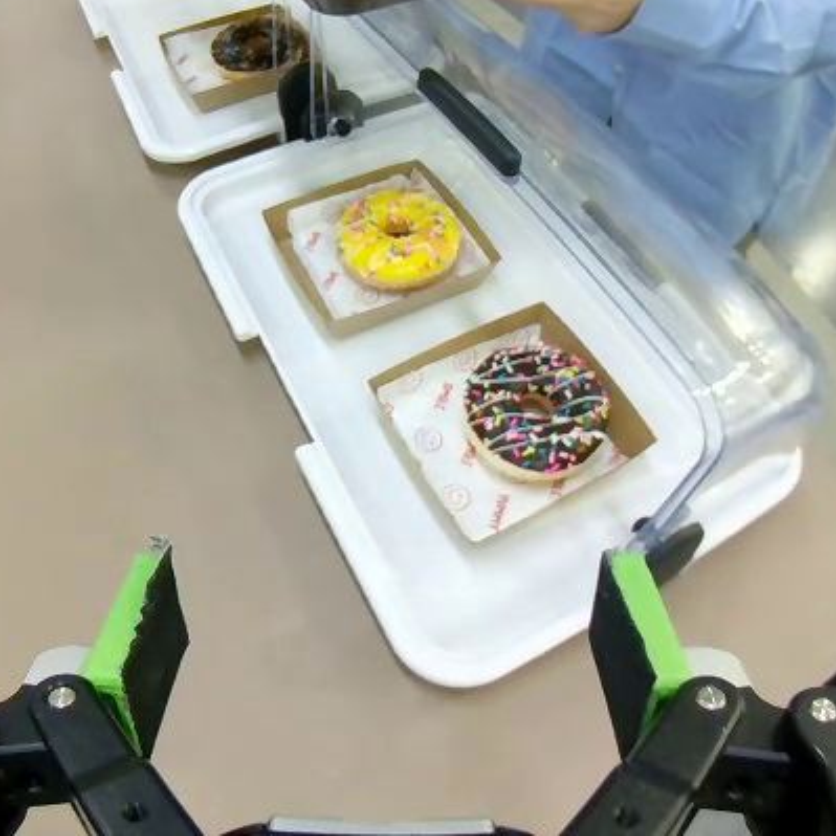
> Edge to edge, how wide is the sprinkled chocolate donut seen at (537, 405)?
91 mm
> Report the point-to-point distance between the cardboard box seen at (453, 286) and the yellow donut seen at (397, 237).
57 mm
> From the camera's point of view, which is nearer: the yellow donut seen at (397, 237) or the sprinkled chocolate donut seen at (537, 405)?
The sprinkled chocolate donut
> How broad is the cardboard box seen at (453, 286)?
143 mm
